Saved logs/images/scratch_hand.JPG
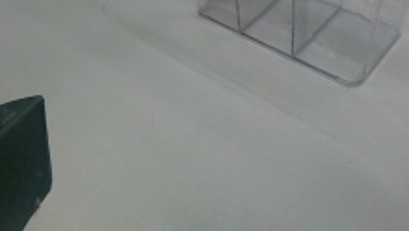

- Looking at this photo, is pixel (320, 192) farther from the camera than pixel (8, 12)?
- No
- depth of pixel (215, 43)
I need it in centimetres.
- Approx. 27.3 cm
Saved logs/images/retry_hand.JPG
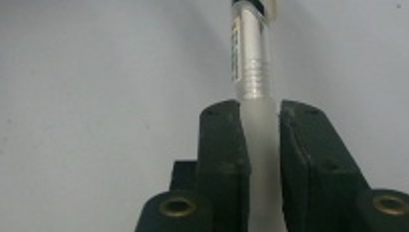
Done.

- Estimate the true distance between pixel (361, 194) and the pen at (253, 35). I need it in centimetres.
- Approx. 5.6 cm
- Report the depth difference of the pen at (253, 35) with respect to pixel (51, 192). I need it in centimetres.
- Approx. -6.5 cm
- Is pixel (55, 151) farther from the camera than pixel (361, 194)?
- Yes
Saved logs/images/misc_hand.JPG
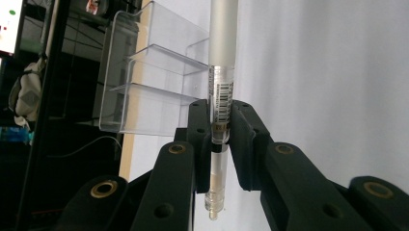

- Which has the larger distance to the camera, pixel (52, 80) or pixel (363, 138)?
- Pixel (52, 80)
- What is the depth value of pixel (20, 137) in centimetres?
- Approx. 92.4 cm
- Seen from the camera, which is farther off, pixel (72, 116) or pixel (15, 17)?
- Pixel (72, 116)
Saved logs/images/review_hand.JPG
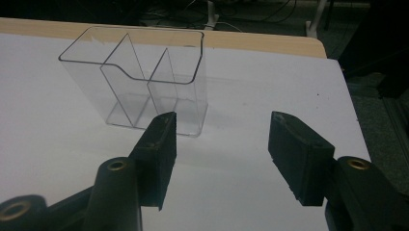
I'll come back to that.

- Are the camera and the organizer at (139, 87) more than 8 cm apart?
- Yes
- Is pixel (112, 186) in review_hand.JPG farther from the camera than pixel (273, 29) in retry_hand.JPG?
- No
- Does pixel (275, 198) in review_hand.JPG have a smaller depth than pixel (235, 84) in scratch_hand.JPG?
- Yes
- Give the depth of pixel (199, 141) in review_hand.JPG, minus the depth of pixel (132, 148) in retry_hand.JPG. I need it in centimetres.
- 6.2 cm
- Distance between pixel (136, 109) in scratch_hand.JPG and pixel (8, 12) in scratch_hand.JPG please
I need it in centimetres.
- Approx. 17.0 cm
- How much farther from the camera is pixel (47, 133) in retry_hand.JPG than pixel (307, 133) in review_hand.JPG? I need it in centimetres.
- 11.8 cm
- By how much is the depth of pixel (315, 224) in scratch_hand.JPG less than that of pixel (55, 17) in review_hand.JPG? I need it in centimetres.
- 111.0 cm
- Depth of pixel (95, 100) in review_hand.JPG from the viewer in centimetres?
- Approx. 23.5 cm
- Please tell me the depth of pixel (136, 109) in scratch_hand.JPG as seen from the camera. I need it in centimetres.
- Approx. 24.8 cm
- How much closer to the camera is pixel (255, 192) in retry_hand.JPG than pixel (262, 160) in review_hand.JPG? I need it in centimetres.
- 13.6 cm
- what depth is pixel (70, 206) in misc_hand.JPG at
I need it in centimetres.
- Approx. 5.4 cm
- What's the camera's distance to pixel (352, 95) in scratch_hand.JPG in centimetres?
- Approx. 23.1 cm
